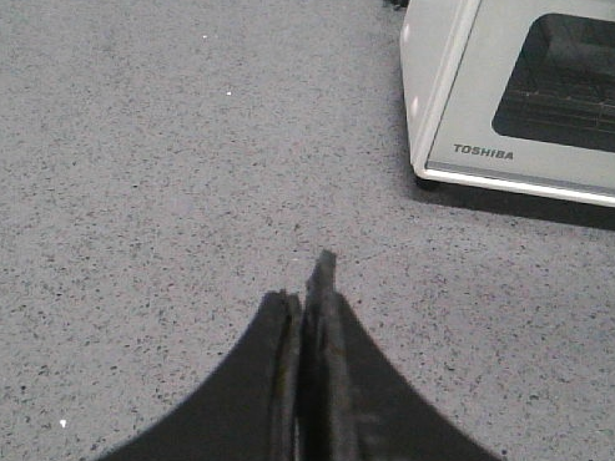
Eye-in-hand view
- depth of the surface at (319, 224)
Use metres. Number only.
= 0.415
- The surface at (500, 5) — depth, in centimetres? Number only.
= 33.8
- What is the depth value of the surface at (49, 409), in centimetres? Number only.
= 29.9
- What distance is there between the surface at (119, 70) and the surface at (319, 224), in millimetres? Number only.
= 240
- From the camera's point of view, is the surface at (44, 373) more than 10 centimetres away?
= Yes
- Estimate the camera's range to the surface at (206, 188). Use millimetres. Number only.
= 427
